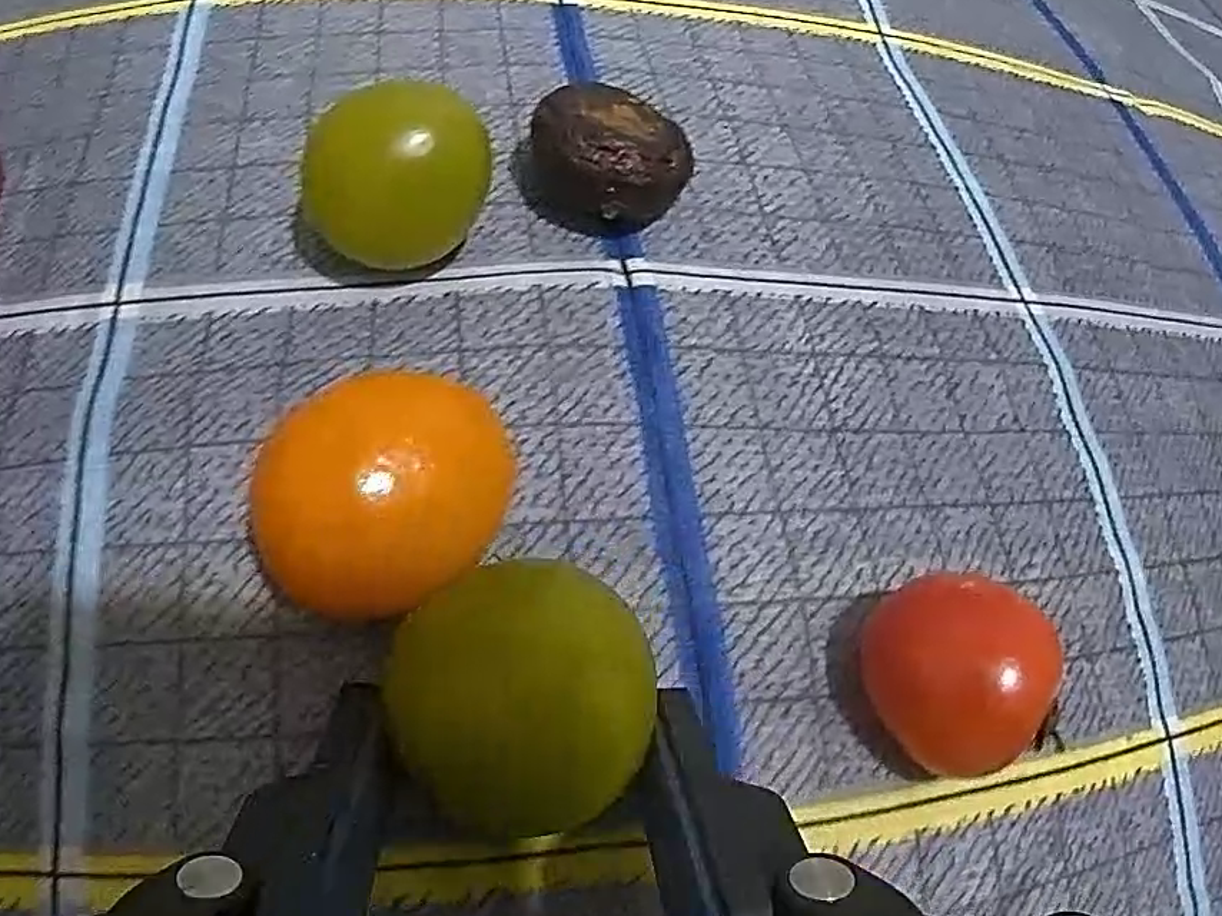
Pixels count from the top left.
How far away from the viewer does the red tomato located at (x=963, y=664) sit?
4.5 in.
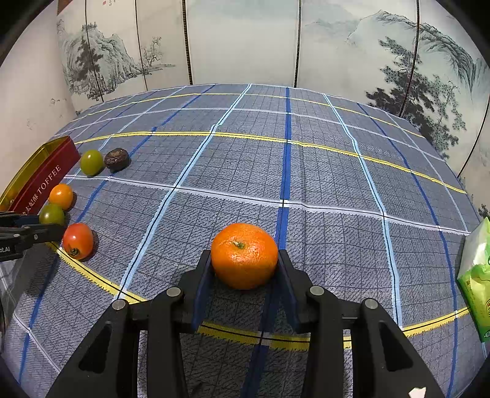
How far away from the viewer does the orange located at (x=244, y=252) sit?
3.9 in.
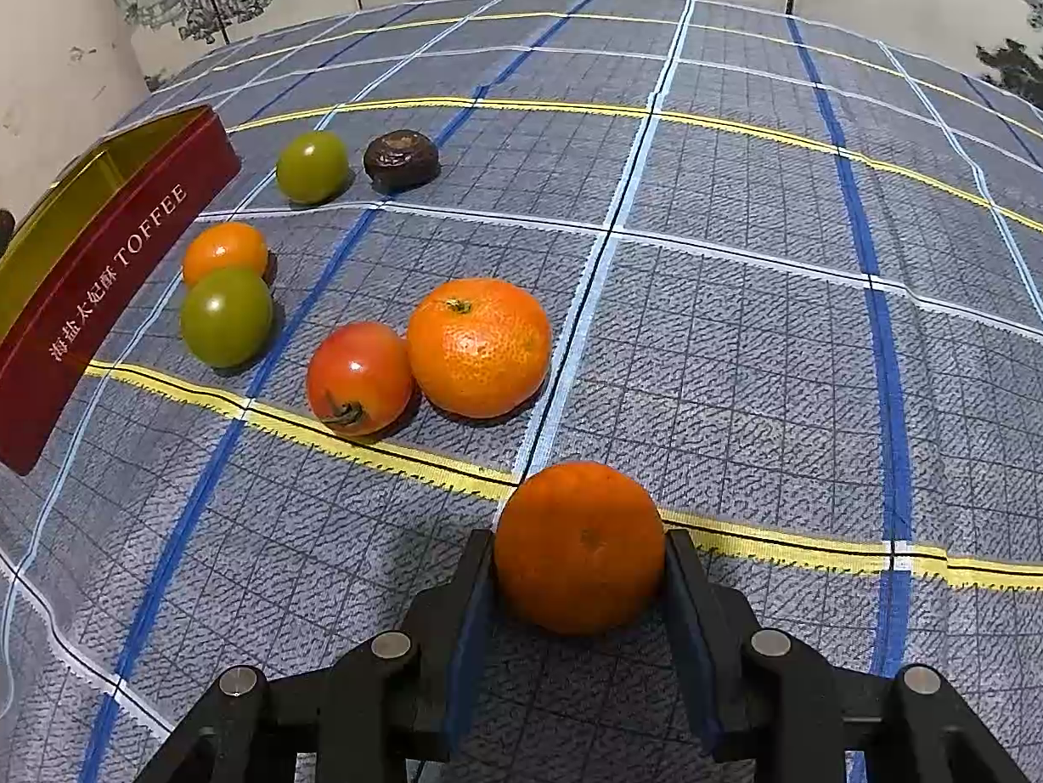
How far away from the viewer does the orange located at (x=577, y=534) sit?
4.0 in.
